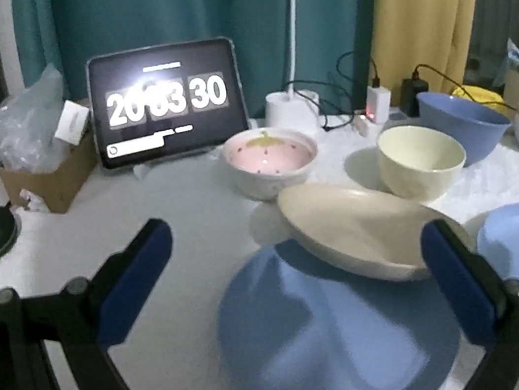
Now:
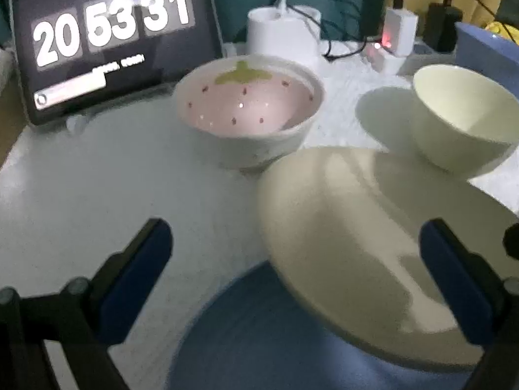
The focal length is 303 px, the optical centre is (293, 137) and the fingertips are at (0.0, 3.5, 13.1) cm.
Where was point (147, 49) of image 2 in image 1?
[194, 121]
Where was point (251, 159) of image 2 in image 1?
[272, 190]
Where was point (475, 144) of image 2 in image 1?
[421, 179]
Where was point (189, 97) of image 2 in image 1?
[229, 153]
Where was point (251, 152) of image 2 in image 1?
[272, 185]
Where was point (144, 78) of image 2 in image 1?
[192, 142]
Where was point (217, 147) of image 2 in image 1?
[251, 182]
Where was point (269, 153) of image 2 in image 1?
[283, 186]
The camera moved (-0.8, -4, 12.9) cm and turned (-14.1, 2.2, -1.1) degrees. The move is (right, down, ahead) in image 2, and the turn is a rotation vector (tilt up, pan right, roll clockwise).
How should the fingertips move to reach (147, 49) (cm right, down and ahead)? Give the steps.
Same point in image 1: (194, 121)
Lens distortion: too large to triangulate
Estimated depth ≈ 29.3 cm
Right of the camera ≈ -15.9 cm
Down from the camera ≈ -9.6 cm
Offset = (right, down, depth) - fingertips = (-15.9, -9.6, 29.3) - (0.0, 3.5, 13.1) = (-15.9, -13.1, 16.2) cm
Between the fingers? no
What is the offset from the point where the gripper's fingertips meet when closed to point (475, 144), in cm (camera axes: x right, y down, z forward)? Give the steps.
Same point in image 1: (421, 179)
Lens distortion: too large to triangulate
Estimated depth ≈ 19.3 cm
Right of the camera ≈ 13.3 cm
Down from the camera ≈ 0.5 cm
Offset = (right, down, depth) - fingertips = (13.3, 0.5, 19.3) - (0.0, 3.5, 13.1) = (13.3, -3.0, 6.2) cm
Between the fingers? no
